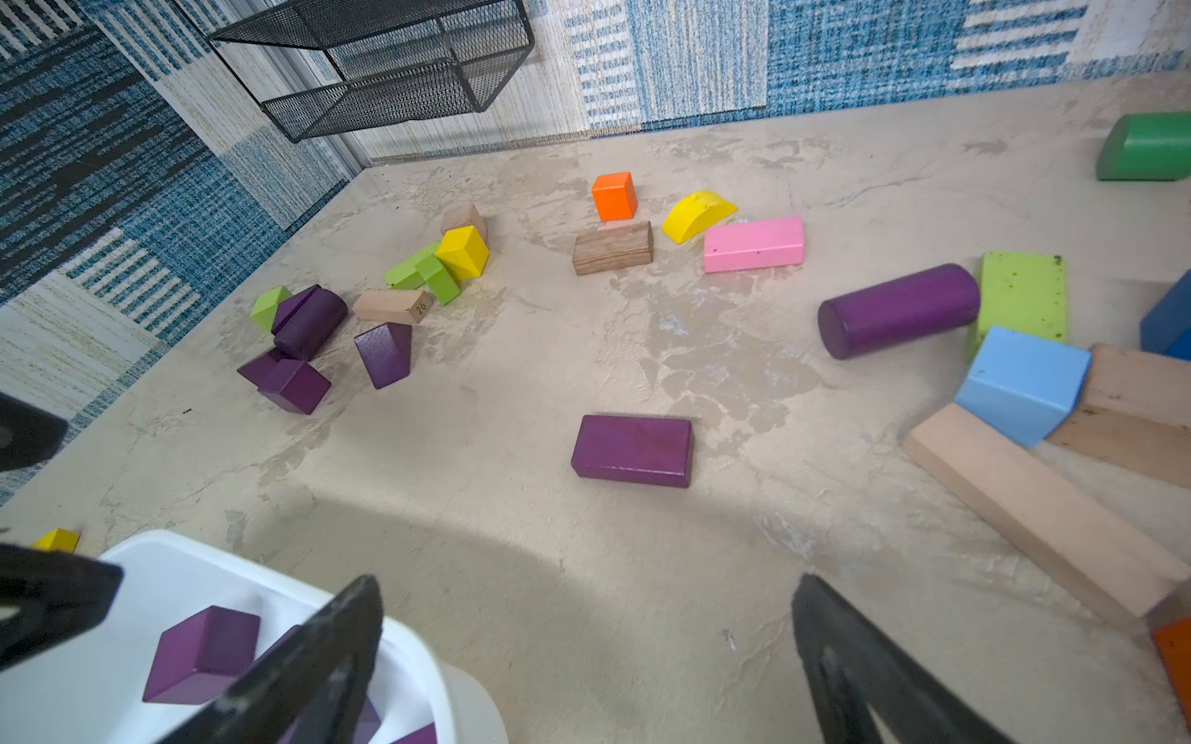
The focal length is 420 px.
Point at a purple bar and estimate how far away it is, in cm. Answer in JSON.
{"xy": [631, 450], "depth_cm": 21.1}
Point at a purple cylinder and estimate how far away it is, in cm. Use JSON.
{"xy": [898, 310], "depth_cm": 19.9}
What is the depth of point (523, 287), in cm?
34.3
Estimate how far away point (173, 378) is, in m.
0.437
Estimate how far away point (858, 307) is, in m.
0.203
